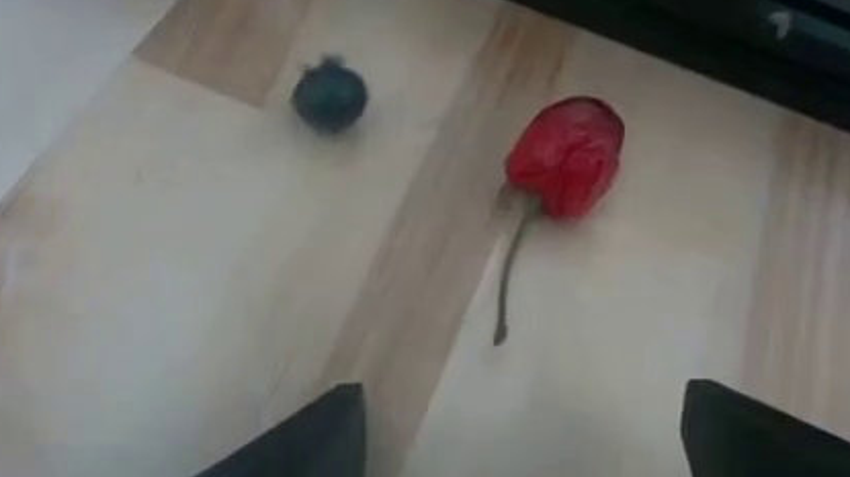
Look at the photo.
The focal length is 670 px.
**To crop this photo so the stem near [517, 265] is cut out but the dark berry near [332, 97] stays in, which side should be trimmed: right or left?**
Right

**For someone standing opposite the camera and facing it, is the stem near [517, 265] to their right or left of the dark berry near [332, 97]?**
Left

